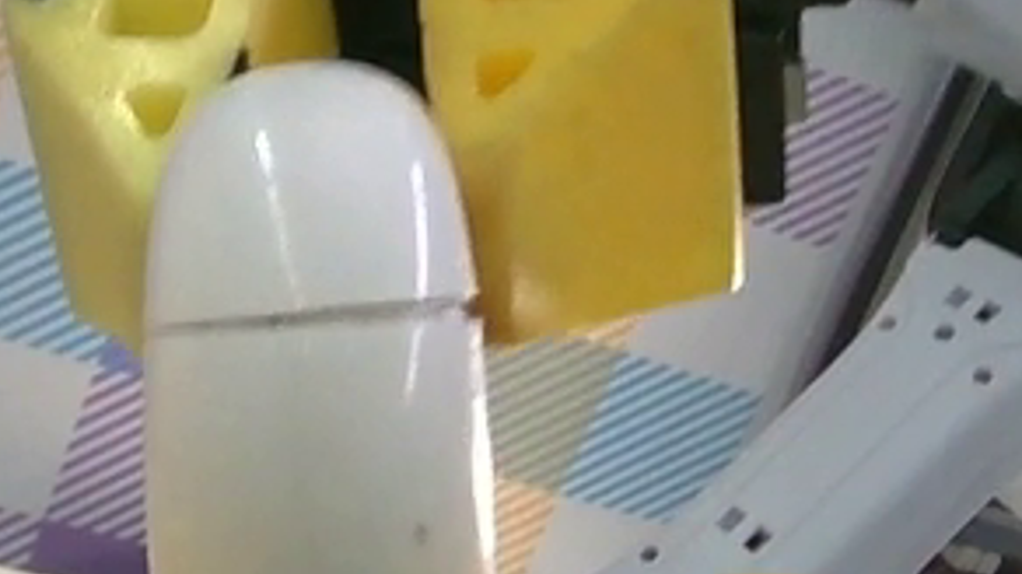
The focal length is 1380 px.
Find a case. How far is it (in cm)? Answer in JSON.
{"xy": [313, 481], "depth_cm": 7.9}
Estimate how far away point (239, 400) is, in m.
0.08
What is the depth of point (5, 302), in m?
0.68
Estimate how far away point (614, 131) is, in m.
0.11
